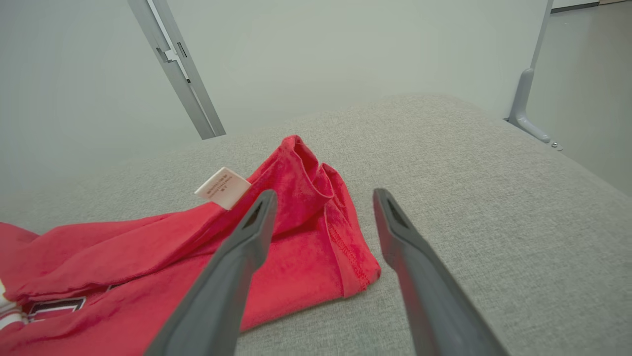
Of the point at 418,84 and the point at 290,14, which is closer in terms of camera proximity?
the point at 290,14

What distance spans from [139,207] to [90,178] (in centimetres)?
20.0

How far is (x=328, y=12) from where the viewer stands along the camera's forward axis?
584mm

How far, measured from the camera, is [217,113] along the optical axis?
0.698m

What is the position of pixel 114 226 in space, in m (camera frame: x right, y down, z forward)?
(-0.201, 0.048, 0.236)

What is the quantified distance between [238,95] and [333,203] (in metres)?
0.587

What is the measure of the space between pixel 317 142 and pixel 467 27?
62.4 centimetres

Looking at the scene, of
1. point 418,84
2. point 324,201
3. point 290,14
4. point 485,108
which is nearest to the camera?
point 324,201

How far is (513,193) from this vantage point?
0.212 meters

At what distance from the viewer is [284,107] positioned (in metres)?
0.710

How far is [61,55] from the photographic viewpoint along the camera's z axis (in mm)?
556

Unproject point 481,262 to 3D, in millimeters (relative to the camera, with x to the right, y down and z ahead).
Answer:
(117, 60, 170)

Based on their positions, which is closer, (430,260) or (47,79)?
(430,260)

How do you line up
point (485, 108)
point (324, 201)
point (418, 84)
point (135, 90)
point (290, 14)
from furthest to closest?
1. point (485, 108)
2. point (418, 84)
3. point (135, 90)
4. point (290, 14)
5. point (324, 201)

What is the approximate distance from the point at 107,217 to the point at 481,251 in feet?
1.253

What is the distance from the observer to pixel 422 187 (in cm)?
23.3

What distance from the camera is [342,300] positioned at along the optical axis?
166 mm

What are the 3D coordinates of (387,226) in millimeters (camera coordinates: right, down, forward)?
(25, 17, 86)

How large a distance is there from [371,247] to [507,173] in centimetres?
16.0

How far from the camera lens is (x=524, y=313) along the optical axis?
5.59 inches

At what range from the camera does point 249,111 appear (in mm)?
706

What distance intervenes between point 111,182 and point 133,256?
0.728ft
